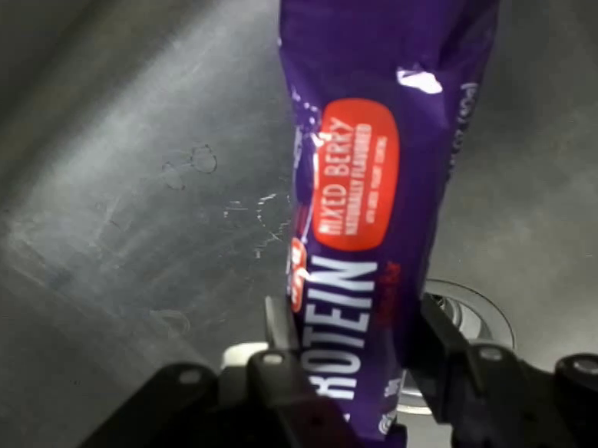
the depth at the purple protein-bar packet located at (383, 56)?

about 114 mm

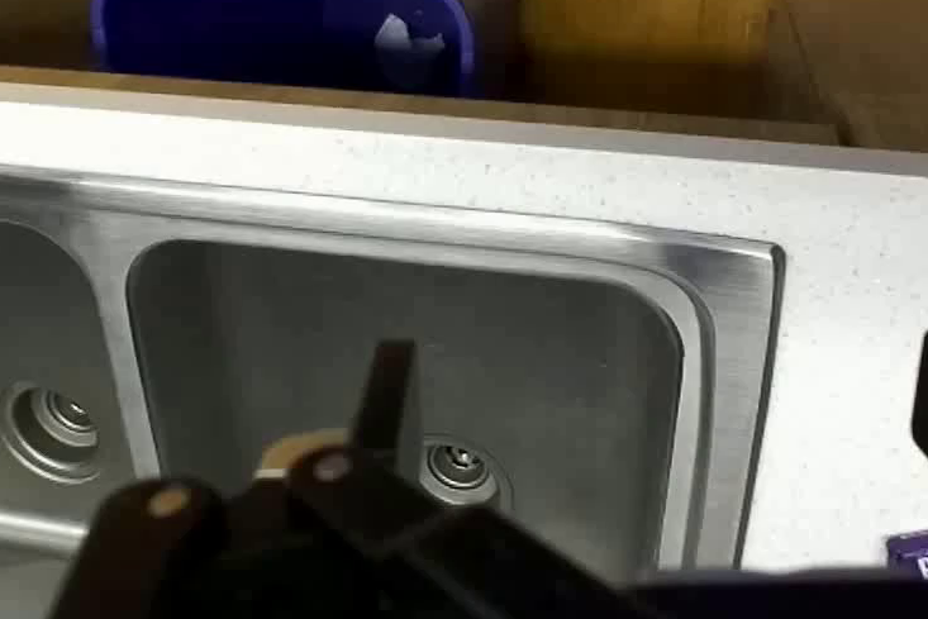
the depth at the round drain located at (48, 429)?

about 880 mm

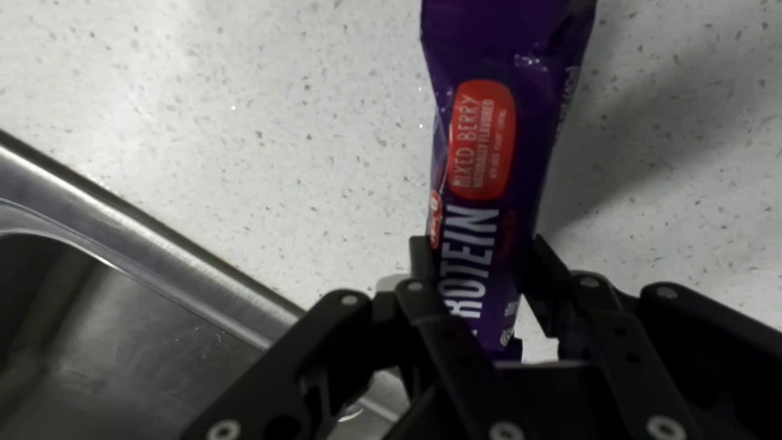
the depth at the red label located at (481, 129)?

about 123 mm

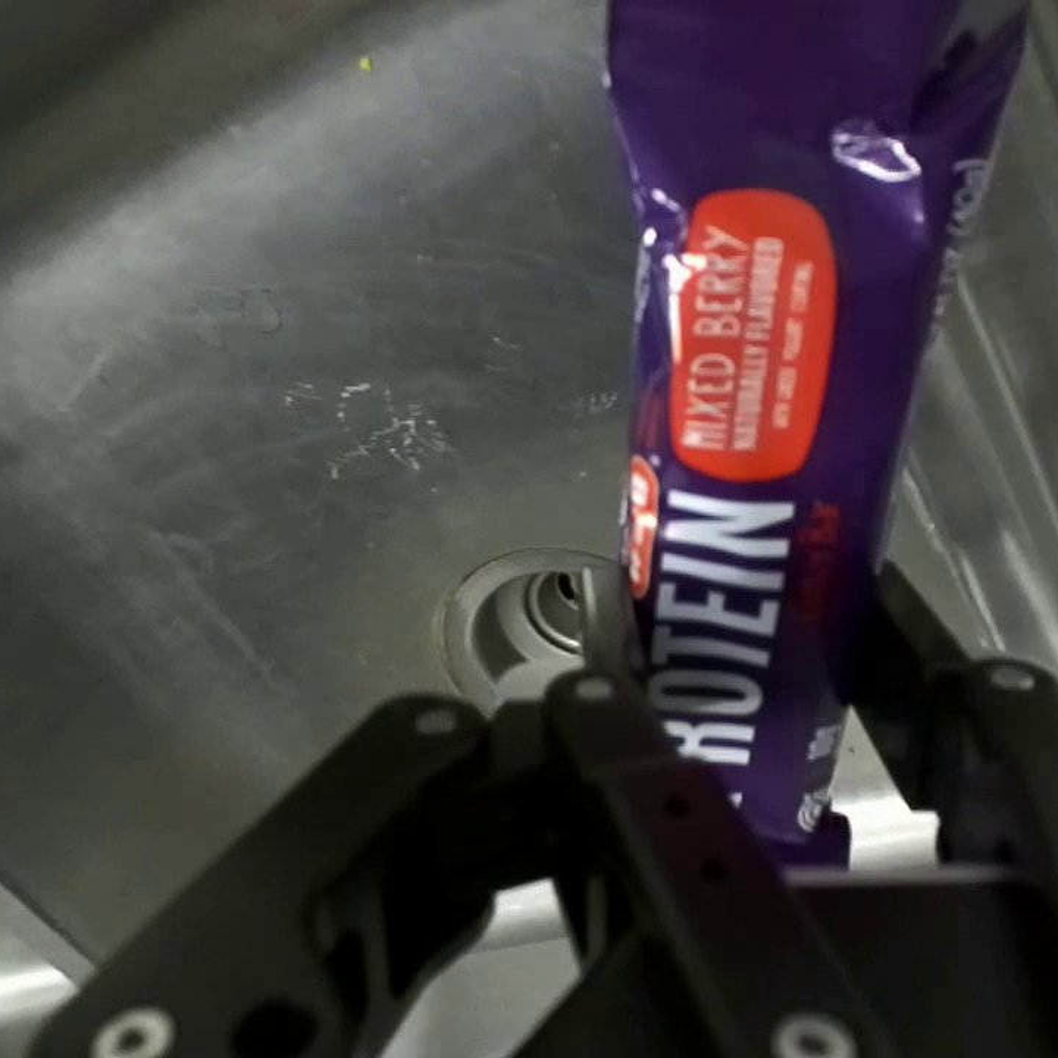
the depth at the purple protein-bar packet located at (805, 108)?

about 113 mm

